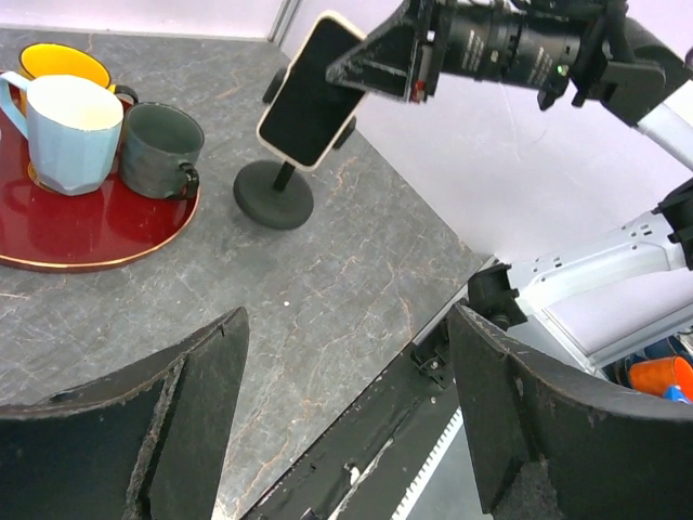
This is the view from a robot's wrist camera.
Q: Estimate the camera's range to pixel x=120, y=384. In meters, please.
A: I'd say 0.082 m.
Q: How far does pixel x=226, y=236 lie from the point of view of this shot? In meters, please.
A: Looks like 0.575 m.
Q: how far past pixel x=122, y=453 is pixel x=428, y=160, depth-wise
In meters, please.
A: 0.842 m more distance.
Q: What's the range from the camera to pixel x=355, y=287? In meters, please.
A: Maybe 0.645 m.
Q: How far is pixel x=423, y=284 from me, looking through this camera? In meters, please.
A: It's roughly 0.737 m from the lens.
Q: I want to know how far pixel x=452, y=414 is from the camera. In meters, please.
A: Approximately 0.590 m.
